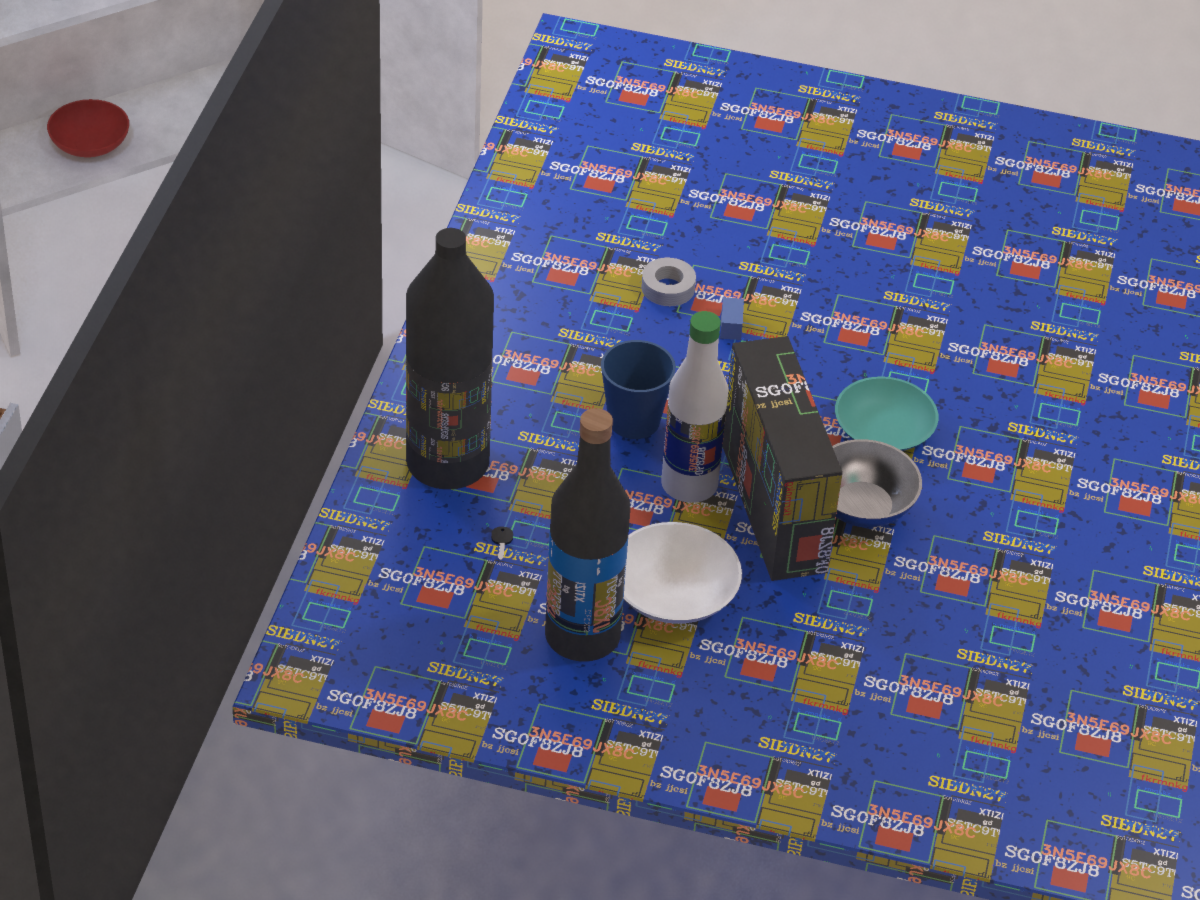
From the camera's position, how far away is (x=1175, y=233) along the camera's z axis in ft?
11.174

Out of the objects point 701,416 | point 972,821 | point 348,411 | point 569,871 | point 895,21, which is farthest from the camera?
point 895,21

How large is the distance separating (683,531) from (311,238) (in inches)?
33.00

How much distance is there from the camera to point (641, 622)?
116.17 inches

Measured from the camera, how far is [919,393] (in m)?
3.169

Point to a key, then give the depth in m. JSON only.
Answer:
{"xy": [502, 539], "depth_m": 3.016}

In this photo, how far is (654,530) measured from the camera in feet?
9.840

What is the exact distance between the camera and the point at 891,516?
3.014m

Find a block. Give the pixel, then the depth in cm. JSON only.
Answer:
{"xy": [731, 318], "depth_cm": 323.5}

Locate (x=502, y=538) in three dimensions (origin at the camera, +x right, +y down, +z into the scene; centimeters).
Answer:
(-10.0, 9.1, 301.7)

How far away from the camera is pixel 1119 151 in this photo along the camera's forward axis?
350.6 centimetres

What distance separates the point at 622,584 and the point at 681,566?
0.150 m

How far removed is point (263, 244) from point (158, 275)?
38.0 centimetres

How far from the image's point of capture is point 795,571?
9.825 feet

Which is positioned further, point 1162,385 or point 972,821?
point 1162,385

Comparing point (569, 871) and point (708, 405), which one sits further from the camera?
point (569, 871)

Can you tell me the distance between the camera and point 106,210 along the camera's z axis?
14.141 ft

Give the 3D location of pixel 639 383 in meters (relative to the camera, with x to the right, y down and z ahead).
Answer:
(0.042, -0.071, 3.149)

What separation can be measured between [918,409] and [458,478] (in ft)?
1.665
